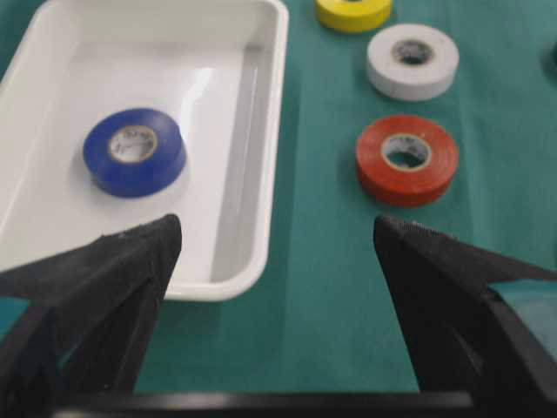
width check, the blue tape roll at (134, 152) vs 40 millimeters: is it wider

Yes.

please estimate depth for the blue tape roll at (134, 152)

0.432 meters.

